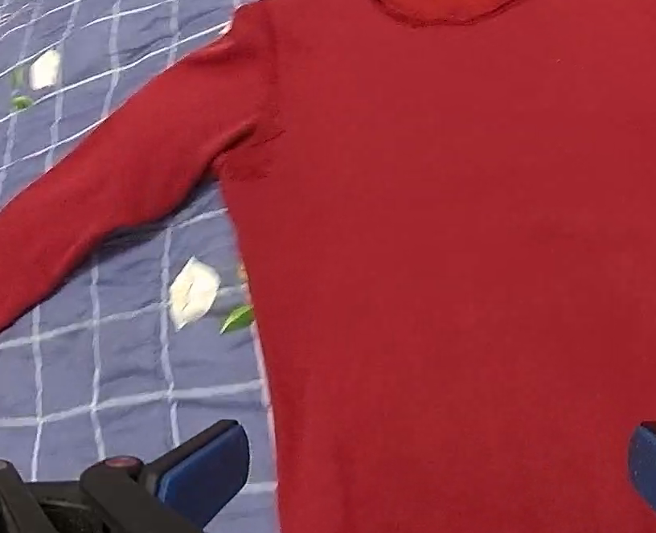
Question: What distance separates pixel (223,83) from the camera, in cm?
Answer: 48.7 cm

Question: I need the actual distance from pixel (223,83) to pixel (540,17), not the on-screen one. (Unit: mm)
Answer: 266 mm

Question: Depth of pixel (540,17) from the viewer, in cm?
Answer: 43.3 cm

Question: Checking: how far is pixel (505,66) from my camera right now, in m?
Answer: 0.421 m

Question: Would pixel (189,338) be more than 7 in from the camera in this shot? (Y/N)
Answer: Y

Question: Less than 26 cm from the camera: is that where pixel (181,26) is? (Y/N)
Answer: N

